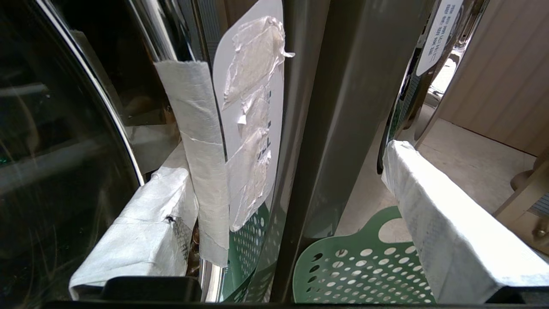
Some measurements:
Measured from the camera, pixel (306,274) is 367 millimeters away.
